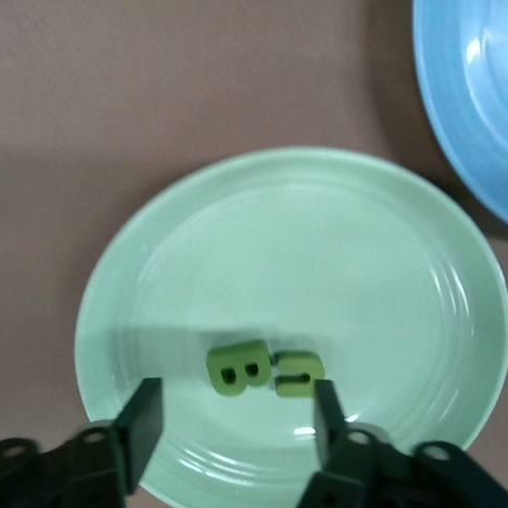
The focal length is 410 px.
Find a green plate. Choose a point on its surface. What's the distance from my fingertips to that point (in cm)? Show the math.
Where the fingertips would meet: at (236, 413), depth: about 16.4 cm
Green plate: at (185, 245), depth: about 18.6 cm
Forward = object depth - fingertip depth = 18.6 - 16.4 = 2.2 cm
Right of the fingertips: about -2.4 cm
Down from the fingertips: about -6.8 cm
Distance = sqrt(forward^2 + right^2 + down^2) = sqrt(2.2^2 + (-2.4)^2 + (-6.8)^2) = 7.5 cm
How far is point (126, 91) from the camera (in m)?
0.171
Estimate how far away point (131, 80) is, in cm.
16.9
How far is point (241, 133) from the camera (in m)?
0.178
